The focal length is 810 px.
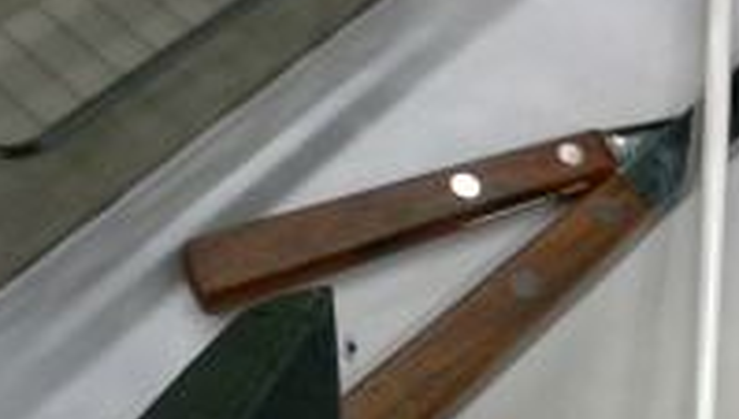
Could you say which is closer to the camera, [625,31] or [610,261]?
[610,261]

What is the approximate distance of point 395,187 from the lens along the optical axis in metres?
0.181

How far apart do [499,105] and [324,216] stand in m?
0.057

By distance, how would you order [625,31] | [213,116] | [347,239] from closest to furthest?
[347,239] → [213,116] → [625,31]

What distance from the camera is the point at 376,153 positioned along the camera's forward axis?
19.8cm

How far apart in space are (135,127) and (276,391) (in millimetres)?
108

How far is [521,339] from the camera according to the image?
0.553 feet

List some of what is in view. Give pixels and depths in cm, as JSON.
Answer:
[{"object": "long white rod", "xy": [711, 209], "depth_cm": 18.8}, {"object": "wooden-handled fork", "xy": [488, 335], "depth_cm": 16.5}, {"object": "wooden-handled knife", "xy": [376, 224], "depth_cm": 17.7}]

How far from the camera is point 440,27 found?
0.711ft

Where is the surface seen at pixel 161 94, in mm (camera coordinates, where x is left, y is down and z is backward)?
(40, -23, -176)

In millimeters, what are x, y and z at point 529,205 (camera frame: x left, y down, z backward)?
(-37, -1, -185)

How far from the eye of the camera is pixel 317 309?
9.5cm

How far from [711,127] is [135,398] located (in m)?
0.145

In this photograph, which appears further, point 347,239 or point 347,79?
point 347,79

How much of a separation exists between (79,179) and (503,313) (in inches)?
3.50

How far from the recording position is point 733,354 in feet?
0.563

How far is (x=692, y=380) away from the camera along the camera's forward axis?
0.169 m

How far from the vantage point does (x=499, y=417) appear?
16.6 centimetres
